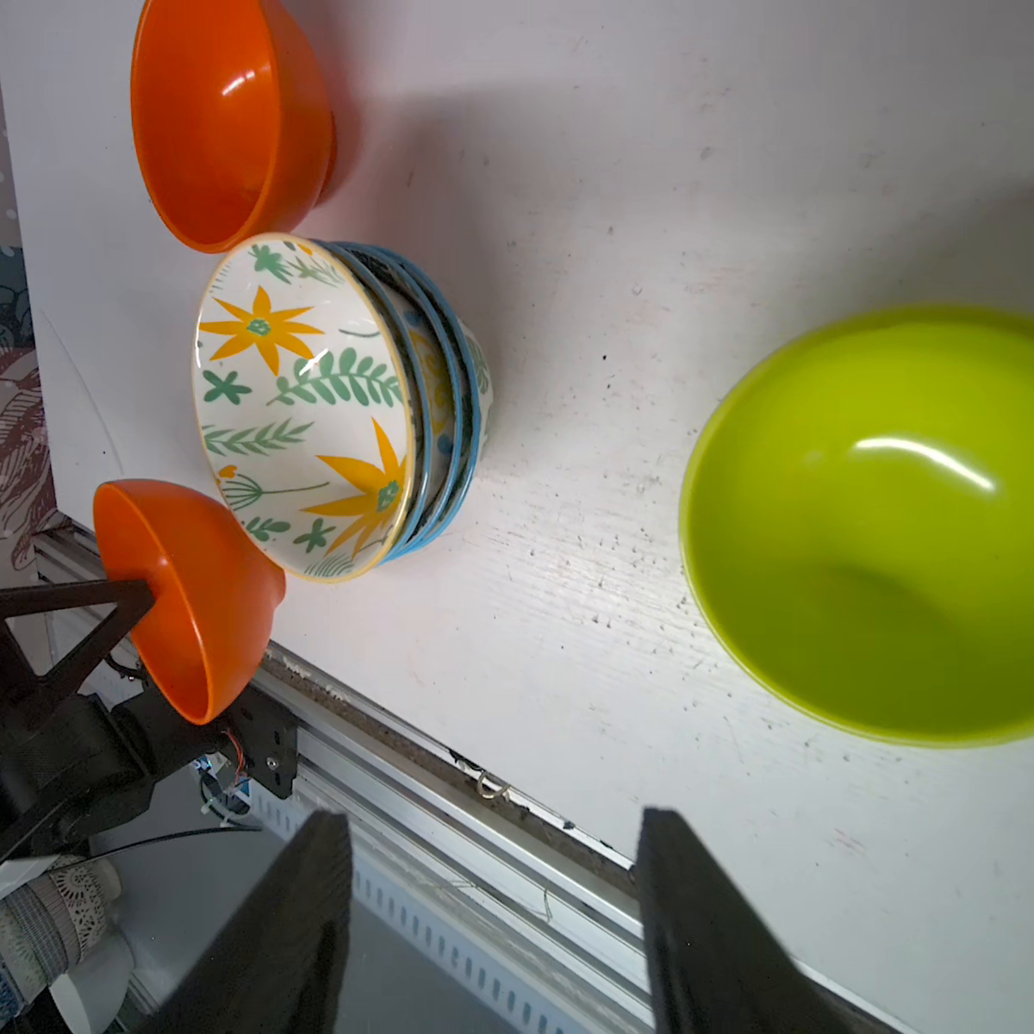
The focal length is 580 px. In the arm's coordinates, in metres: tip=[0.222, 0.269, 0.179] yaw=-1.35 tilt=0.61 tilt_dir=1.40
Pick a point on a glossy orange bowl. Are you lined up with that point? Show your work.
Glossy orange bowl: pixel (233, 123)
Where the gripper would land if it went straight down: (722, 558)
Error right in the picture: about -0.249 m
Error up in the picture: about 0.180 m
Picture right, in the arm's axes = (cos(yaw), sin(yaw)) = (cos(-1.35), sin(-1.35)) = (0.219, -0.976)
Picture up, in the arm's axes = (-sin(yaw), cos(yaw)) = (0.976, 0.219)
Move = error right * picture right + error up * picture up = -0.249 * (0.219, -0.976) + 0.180 * (0.976, 0.219) = (0.121, 0.282) m
Target = tip + move = (0.222, 0.269) + (0.121, 0.282) = (0.343, 0.551) m
Distance to move = sqrt(0.121^2 + 0.282^2) = 0.307 m
Lined up (within 0.02 m)? 0.307 >= 0.02, so no
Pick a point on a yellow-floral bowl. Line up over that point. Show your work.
Yellow-floral bowl: pixel (302, 382)
Where the gripper would land if it went straight down: (722, 558)
Error right in the picture: about -0.175 m
Error up in the picture: about 0.062 m
Picture right, in the arm's axes = (cos(yaw), sin(yaw)) = (cos(-1.35), sin(-1.35)) = (0.219, -0.976)
Picture up, in the arm's axes = (-sin(yaw), cos(yaw)) = (0.976, 0.219)
Move = error right * picture right + error up * picture up = -0.175 * (0.219, -0.976) + 0.062 * (0.976, 0.219) = (0.022, 0.184) m
Target = tip + move = (0.222, 0.269) + (0.022, 0.184) = (0.244, 0.453) m
Distance to move = sqrt(0.022^2 + 0.184^2) = 0.185 m
Lined up before the move (within 0.02 m)? 0.185 >= 0.02, so no
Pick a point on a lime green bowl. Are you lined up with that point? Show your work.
Lime green bowl: pixel (946, 511)
Where the gripper would land if it went straight down: (722, 558)
Error right in the picture: about 0.067 m
Error up in the picture: about 0.030 m
Picture right, in the arm's axes = (cos(yaw), sin(yaw)) = (cos(-1.35), sin(-1.35)) = (0.219, -0.976)
Picture up, in the arm's axes = (-sin(yaw), cos(yaw)) = (0.976, 0.219)
Move = error right * picture right + error up * picture up = 0.067 * (0.219, -0.976) + 0.030 * (0.976, 0.219) = (0.044, -0.059) m
Target = tip + move = (0.222, 0.269) + (0.044, -0.059) = (0.266, 0.210) m
Distance to move = sqrt(0.044^2 + (-0.059)^2) = 0.074 m
Lined up (within 0.02 m)? 0.074 >= 0.02, so no
